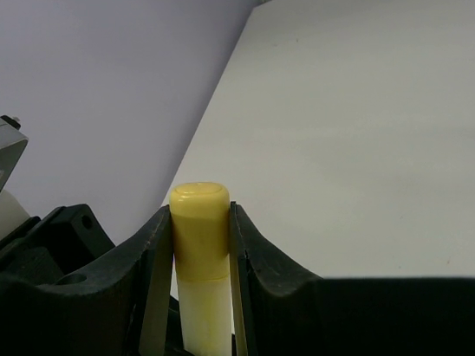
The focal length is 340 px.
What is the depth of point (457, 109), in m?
0.320
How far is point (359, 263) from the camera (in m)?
0.327
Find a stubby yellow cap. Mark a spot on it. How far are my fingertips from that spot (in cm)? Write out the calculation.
Where the fingertips would meet: at (202, 215), depth ≈ 14.9 cm
Stubby yellow cap: at (199, 205), depth ≈ 13.3 cm
Ahead = object depth - fingertip depth = 13.3 - 14.9 = -1.6 cm
Right of the fingertips ≈ 0.0 cm
Down from the fingertips ≈ -0.6 cm
Total distance = sqrt(ahead^2 + right^2 + down^2) = sqrt((-1.6)^2 + 0.0^2 + (-0.6)^2) = 1.7 cm
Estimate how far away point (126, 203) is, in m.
0.642
